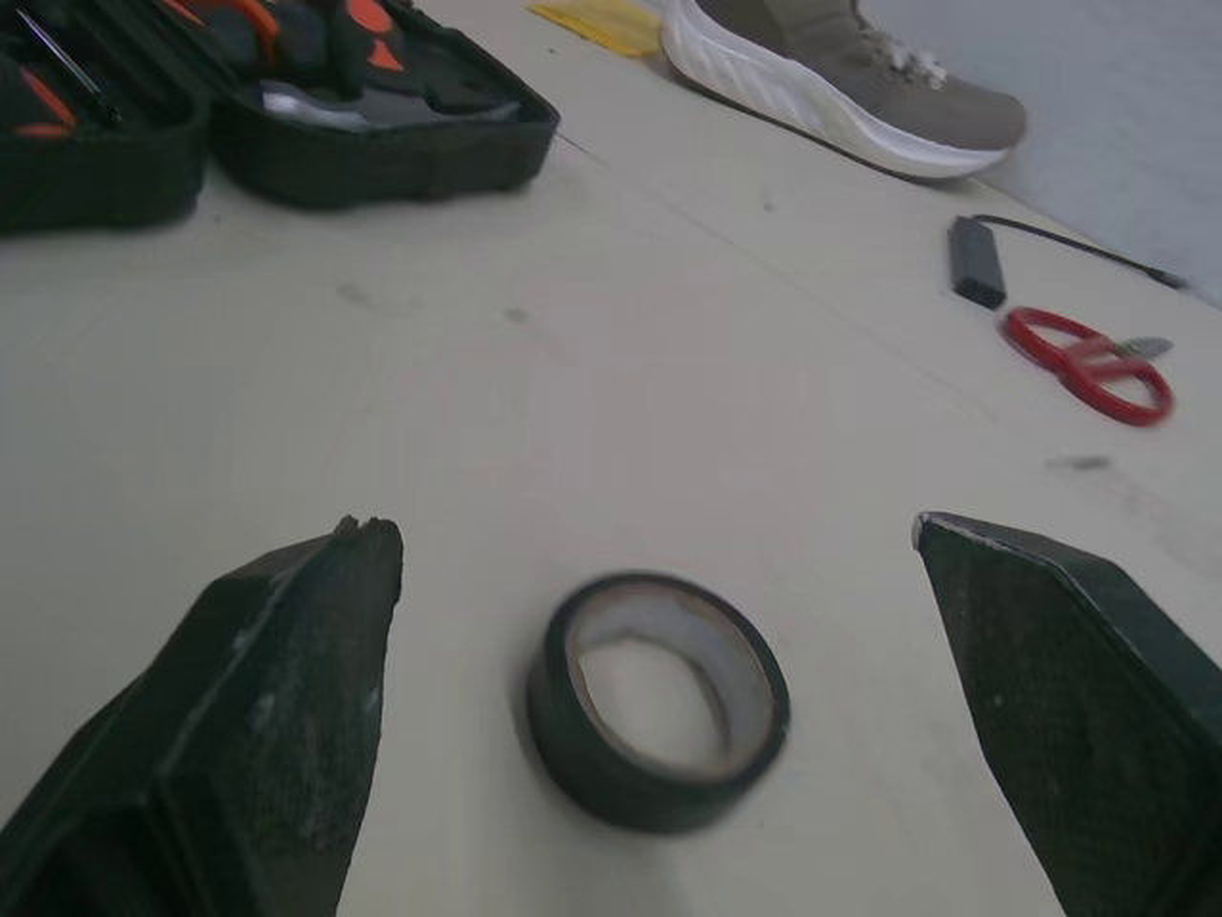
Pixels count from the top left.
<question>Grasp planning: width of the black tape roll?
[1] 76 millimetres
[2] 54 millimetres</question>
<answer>[2]</answer>
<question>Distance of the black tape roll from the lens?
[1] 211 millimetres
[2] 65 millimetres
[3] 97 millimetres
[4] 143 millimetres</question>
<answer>[4]</answer>
